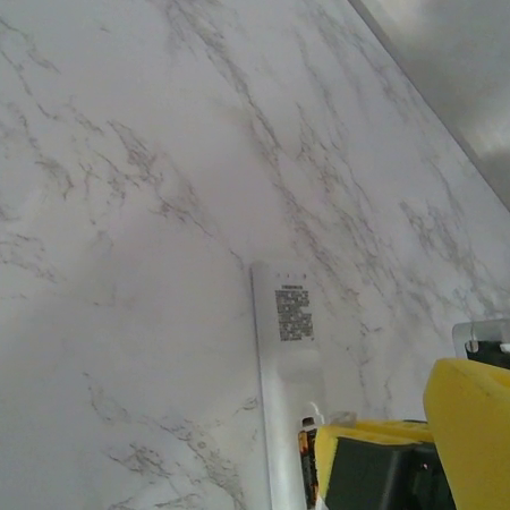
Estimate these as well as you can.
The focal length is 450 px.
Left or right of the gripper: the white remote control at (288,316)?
Right.

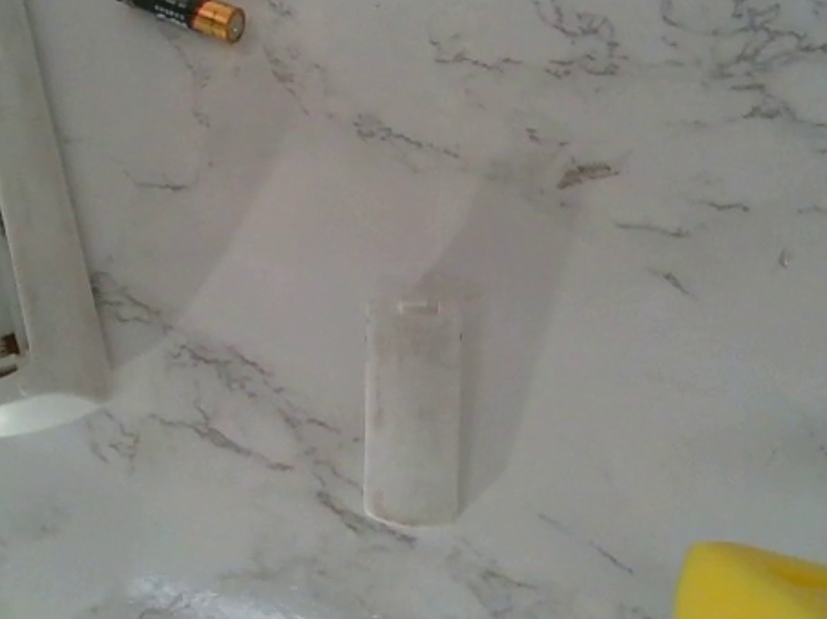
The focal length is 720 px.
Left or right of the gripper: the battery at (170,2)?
Left.

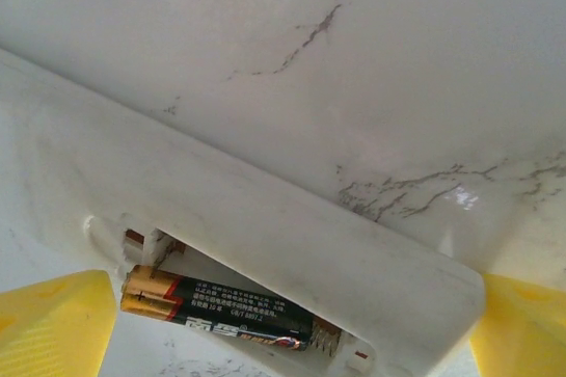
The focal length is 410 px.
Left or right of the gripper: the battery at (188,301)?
Left.

